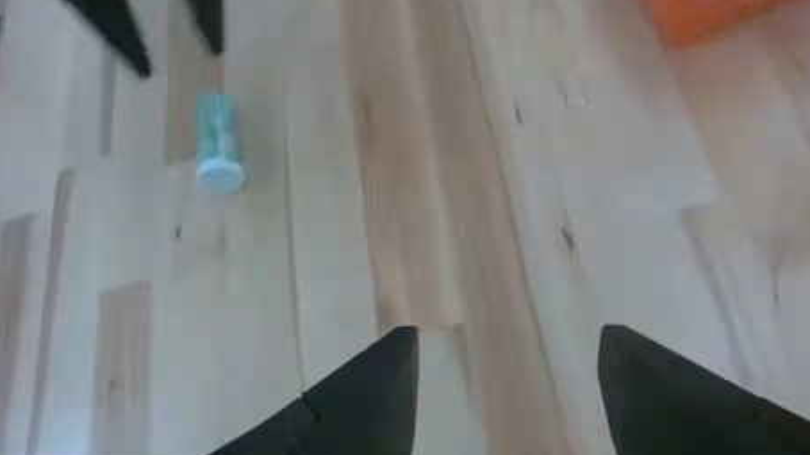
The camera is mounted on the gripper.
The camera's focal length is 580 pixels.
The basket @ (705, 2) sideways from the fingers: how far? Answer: Should be 0.104 m right.
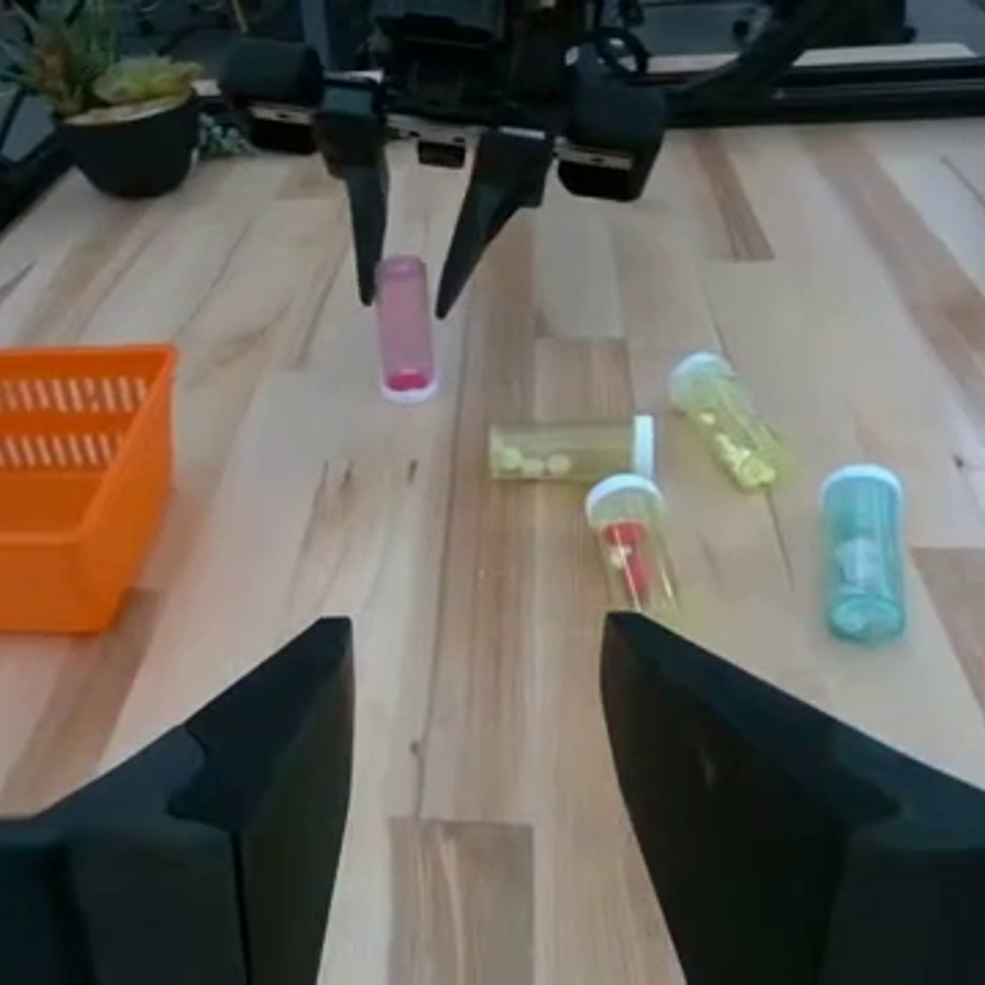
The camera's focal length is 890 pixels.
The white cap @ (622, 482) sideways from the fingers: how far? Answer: Should be 0.065 m right.
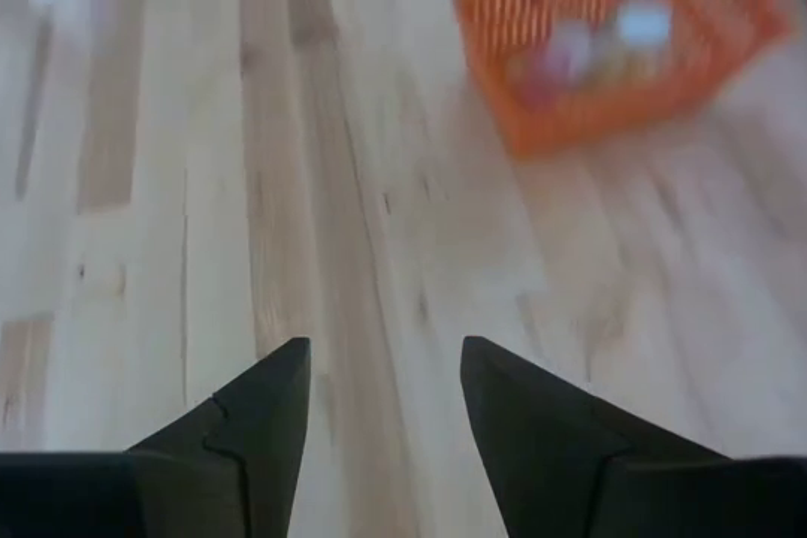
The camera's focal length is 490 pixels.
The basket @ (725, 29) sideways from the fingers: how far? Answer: Should be 0.213 m right.
